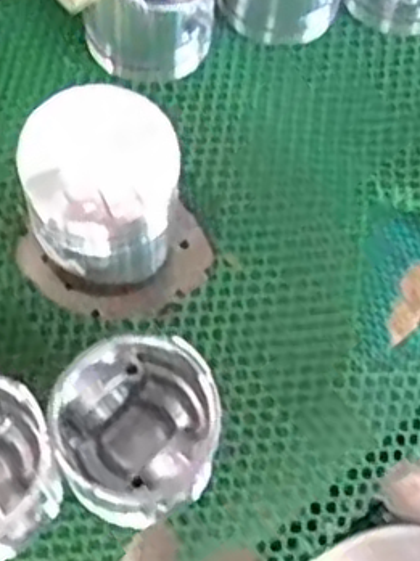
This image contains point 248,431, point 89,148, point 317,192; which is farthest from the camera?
point 317,192

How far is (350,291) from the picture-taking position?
628 mm

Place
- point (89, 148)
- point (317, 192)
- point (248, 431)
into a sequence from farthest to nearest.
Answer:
point (317, 192) > point (248, 431) > point (89, 148)

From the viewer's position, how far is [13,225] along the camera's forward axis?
63.1cm

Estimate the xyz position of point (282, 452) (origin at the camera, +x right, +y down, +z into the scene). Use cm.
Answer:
(4.3, 10.3, 59.5)

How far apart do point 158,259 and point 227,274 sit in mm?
45

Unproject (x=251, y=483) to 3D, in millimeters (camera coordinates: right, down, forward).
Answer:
(25, 120, 587)

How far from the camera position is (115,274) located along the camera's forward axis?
1.968ft

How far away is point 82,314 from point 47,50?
19.9 centimetres

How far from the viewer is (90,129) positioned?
0.539 meters

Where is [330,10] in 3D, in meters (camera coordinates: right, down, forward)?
(0.087, -0.196, 0.717)

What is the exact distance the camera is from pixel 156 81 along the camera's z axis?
0.678 meters

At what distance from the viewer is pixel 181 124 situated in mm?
668

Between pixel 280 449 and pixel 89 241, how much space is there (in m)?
0.170

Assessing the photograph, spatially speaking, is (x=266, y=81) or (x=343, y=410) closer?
(x=343, y=410)

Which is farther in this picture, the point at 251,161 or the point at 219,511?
the point at 251,161

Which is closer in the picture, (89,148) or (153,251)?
(89,148)

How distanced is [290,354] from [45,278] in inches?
6.41

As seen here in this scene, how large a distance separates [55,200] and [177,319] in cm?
12.4

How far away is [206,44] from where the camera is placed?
2.309ft

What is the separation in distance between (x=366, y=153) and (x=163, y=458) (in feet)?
0.904

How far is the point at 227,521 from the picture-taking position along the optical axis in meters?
0.580

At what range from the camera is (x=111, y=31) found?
657 mm
